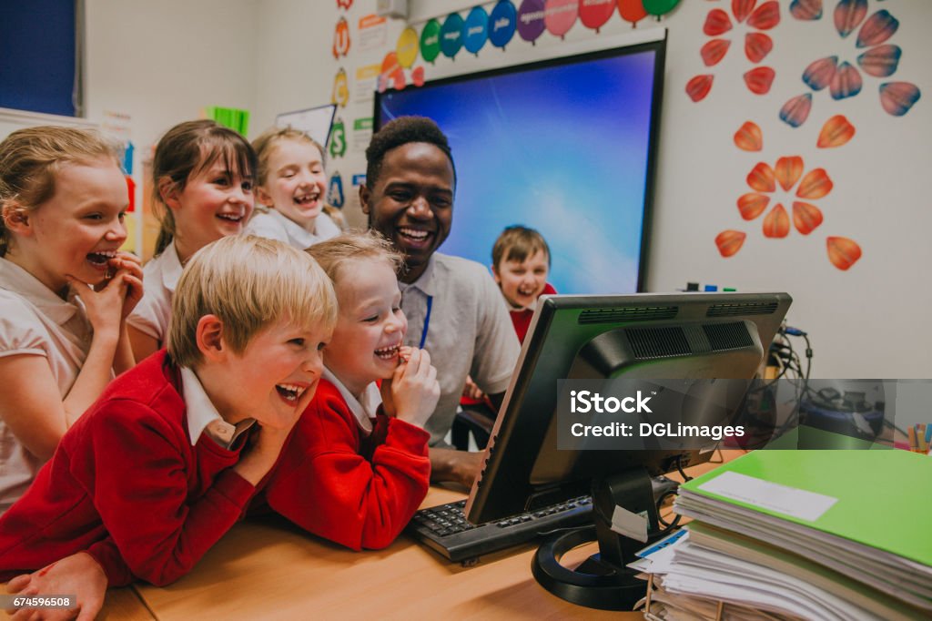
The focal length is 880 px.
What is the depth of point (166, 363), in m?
1.177
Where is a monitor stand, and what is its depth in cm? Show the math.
Pixel: (613, 547)
Edge pixels: (572, 602), (643, 469)
Size in pixels = sqrt((643 - 572)^2 + (602 - 469)^2) = 151 px
True size ≈ 20.3 cm
Distance = focal length * true size / size in pixels = 880 * 20.3 / 151 = 118.3 cm
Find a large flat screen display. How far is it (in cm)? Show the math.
Pixel: (553, 158)
Edge pixels: (411, 86), (649, 223)
Size in pixels = sqrt((649 - 411)^2 + (223 - 86)^2) = 275 px
True size ≈ 86.2 cm
Distance = focal length * true size / size in pixels = 880 * 86.2 / 275 = 275.8 cm
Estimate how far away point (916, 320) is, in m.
2.065
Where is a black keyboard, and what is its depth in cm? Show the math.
Pixel: (494, 534)
Edge pixels: (409, 534), (587, 516)
Size in pixels = sqrt((587 - 409)^2 + (534 - 516)^2) = 179 px
True size ≈ 26.1 cm
Distance = focal length * true size / size in pixels = 880 * 26.1 / 179 = 128.3 cm
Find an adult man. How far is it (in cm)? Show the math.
Pixel: (438, 279)
Edge pixels: (399, 119), (471, 483)
Size in pixels = sqrt((471 - 399)^2 + (483 - 119)^2) = 371 px
True size ≈ 79.9 cm
Distance = focal length * true size / size in pixels = 880 * 79.9 / 371 = 189.5 cm
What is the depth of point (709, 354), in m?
1.175
